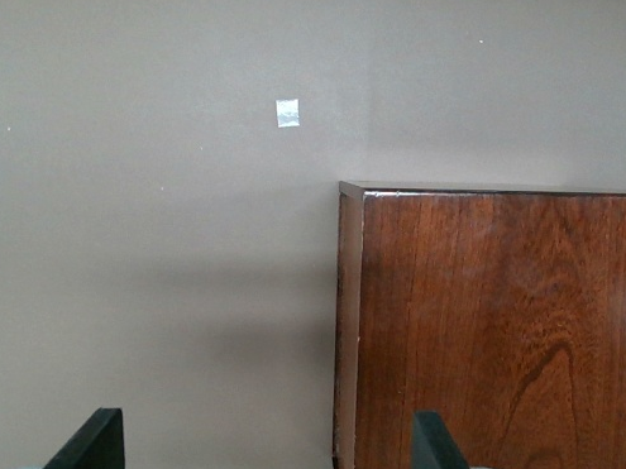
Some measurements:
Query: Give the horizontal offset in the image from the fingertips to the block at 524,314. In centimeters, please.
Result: Estimate: 18.1cm to the right.
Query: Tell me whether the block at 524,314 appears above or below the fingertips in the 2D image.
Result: In the 2D image, the block at 524,314 is above the fingertips.
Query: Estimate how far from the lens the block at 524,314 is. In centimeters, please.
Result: Close to 36.9cm.
